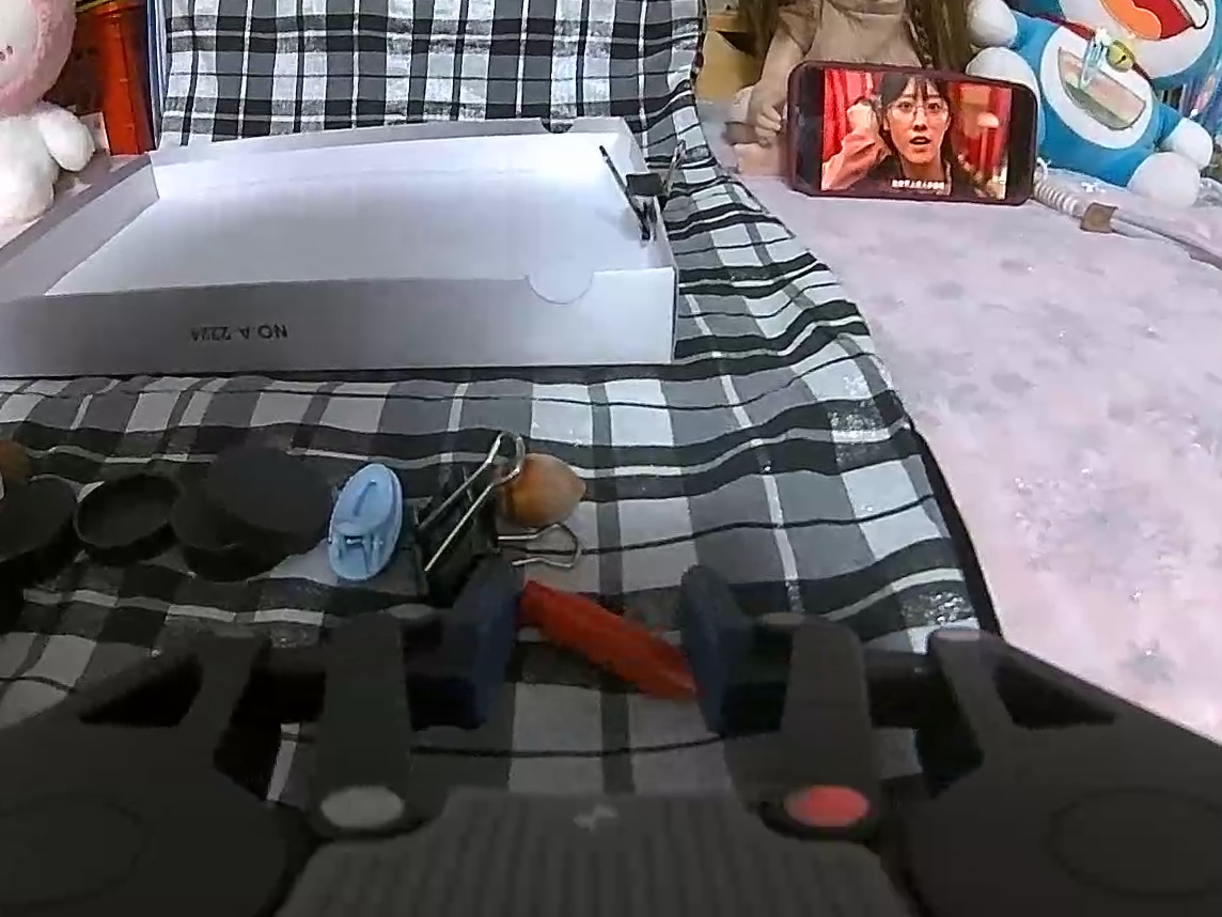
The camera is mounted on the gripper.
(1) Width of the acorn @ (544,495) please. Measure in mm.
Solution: For the acorn @ (544,495), the width is 16 mm.
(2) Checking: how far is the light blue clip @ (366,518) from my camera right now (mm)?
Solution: Seen from the camera, the light blue clip @ (366,518) lies at a depth of 188 mm.
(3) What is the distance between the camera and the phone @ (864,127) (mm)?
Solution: From the lens, the phone @ (864,127) is about 435 mm away.
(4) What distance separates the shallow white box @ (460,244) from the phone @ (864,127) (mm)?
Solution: The straight-line distance between the shallow white box @ (460,244) and the phone @ (864,127) is 251 mm.
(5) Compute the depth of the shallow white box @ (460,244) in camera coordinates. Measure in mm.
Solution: The distance from the camera to the shallow white box @ (460,244) is 353 mm.
